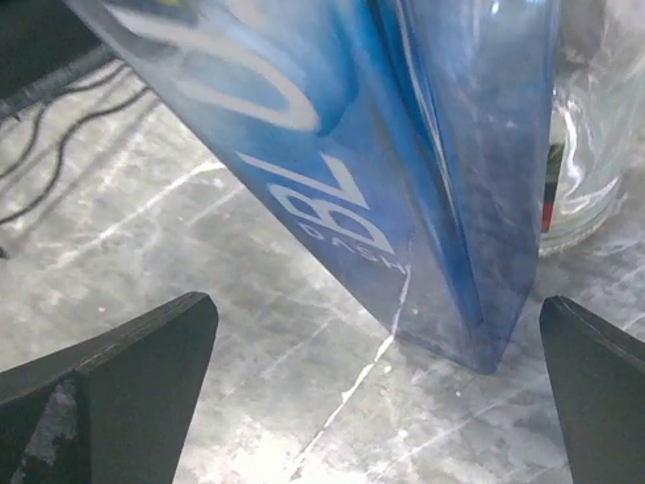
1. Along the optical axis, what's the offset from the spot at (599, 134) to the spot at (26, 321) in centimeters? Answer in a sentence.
The distance from the camera to the spot at (26, 321) exceeds that to the spot at (599, 134) by 18.2 cm.
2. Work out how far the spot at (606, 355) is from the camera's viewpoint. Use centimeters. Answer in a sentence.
The spot at (606, 355) lies at roughly 9.7 cm from the camera.
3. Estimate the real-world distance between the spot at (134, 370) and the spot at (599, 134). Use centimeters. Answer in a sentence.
The actual distance between the spot at (134, 370) and the spot at (599, 134) is close to 15.8 cm.
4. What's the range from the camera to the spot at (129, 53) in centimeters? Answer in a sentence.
Relative to the camera, the spot at (129, 53) sits at a depth of 8.4 cm.
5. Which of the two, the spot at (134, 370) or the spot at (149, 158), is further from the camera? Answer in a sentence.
Between the spot at (134, 370) and the spot at (149, 158), the object deeper in the scene is the spot at (149, 158).
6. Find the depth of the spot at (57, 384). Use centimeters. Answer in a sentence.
From where the picture was taken, the spot at (57, 384) is about 9.1 cm away.
